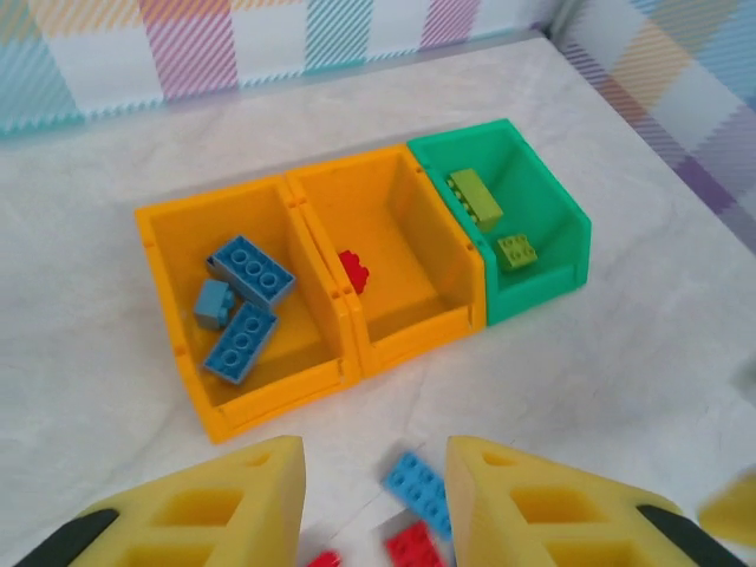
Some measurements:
To crop the small green brick at x=515, y=253 out of this picture while leaving the blue lego brick at x=242, y=341 in, which edge, left or right, should the crop come from?
A) left
B) right
Answer:
B
If the blue lego brick at x=242, y=341 and the small green brick at x=515, y=253 swapped places, would the blue lego brick at x=242, y=341 end up farther right in the picture?
A) yes
B) no
Answer:
A
Pushing a blind up over this picture from the bottom, which disappears first: the blue lego brick at x=242, y=341 or the small green brick at x=515, y=253?
A) the blue lego brick
B) the small green brick
Answer:
A
